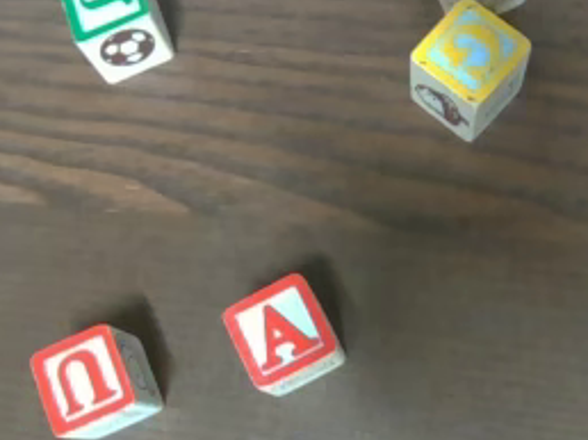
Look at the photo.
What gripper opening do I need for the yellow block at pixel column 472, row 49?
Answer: 2.8 cm
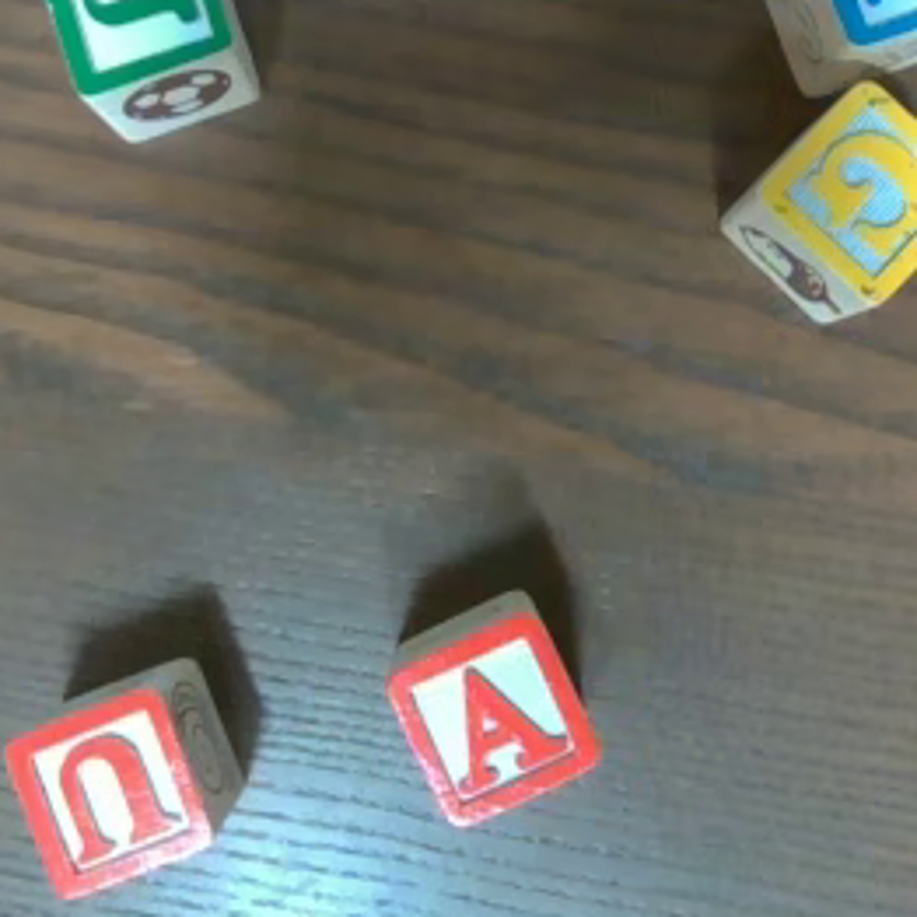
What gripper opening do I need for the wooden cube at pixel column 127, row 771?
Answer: 3.7 cm
